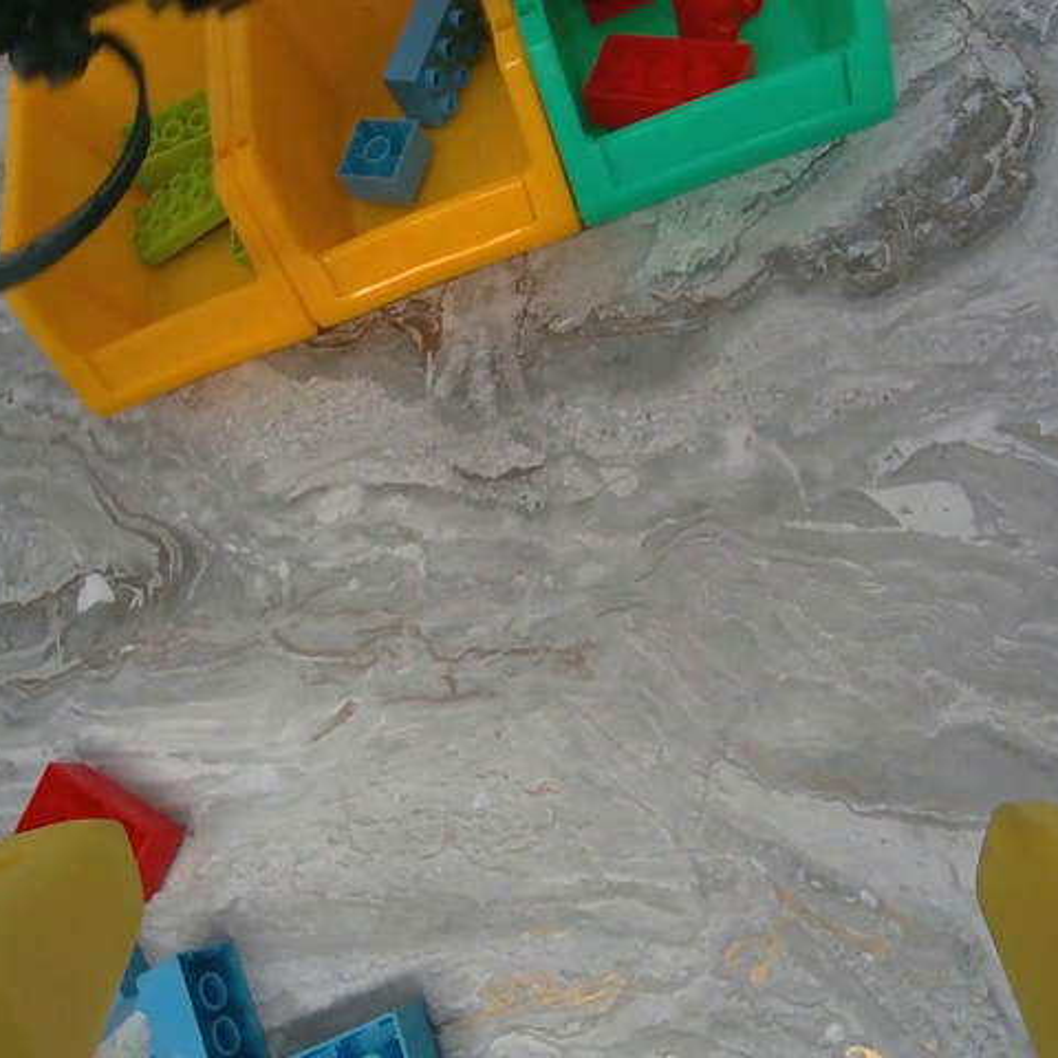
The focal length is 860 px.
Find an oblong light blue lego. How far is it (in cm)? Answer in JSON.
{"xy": [386, 155], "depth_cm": 38.5}
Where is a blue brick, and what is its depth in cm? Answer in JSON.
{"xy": [446, 31], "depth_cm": 38.9}
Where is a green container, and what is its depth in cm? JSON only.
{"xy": [823, 82], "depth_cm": 30.9}
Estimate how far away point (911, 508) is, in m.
0.30
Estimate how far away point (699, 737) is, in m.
0.30
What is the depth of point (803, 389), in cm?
32.1
